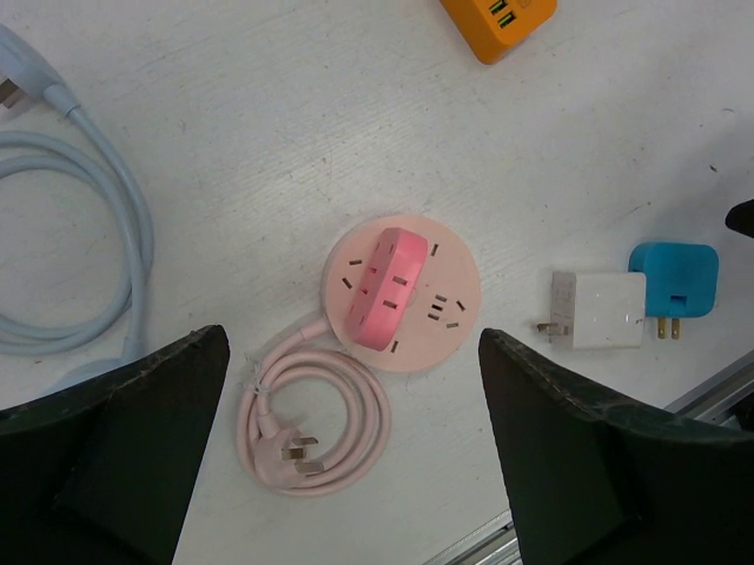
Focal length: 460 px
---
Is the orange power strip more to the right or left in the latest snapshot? Right.
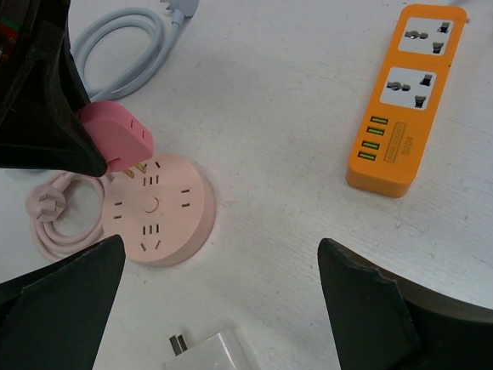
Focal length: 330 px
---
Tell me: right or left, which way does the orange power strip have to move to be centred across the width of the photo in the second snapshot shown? Left.
